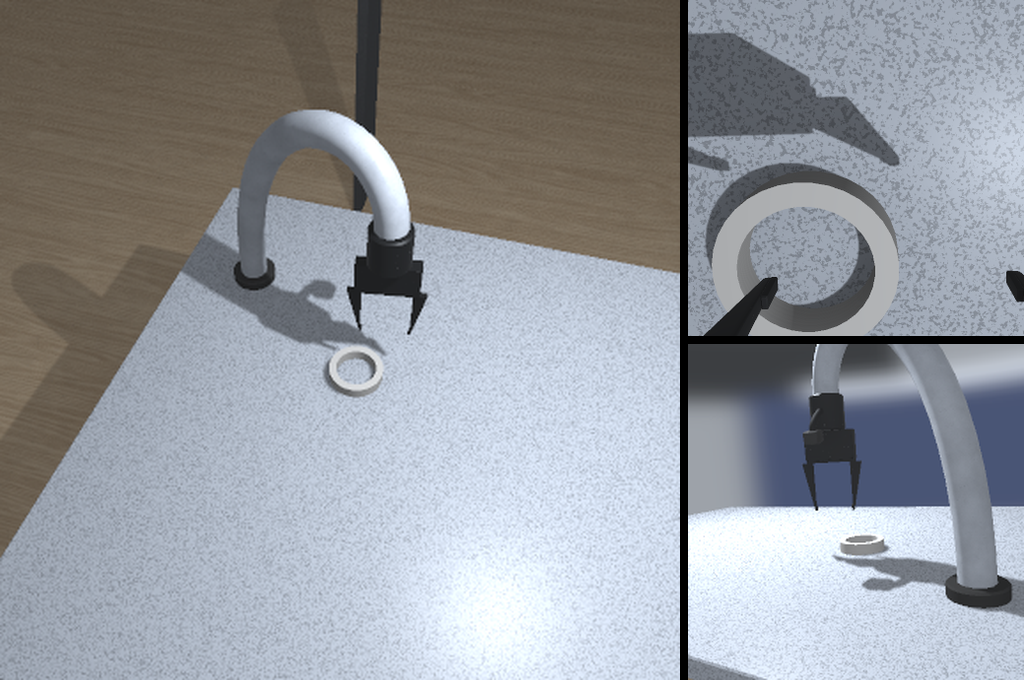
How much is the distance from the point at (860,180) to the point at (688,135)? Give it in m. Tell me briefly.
About 0.100 m apart.
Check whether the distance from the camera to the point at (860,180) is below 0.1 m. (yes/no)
no
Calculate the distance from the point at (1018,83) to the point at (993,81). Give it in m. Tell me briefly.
Best guess: 0.015 m.
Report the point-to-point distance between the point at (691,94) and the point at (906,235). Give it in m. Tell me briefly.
Roughly 0.146 m.
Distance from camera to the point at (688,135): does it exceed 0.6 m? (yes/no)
no
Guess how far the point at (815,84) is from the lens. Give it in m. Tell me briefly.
Maybe 0.238 m.
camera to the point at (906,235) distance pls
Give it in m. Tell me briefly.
Estimated at 0.257 m.
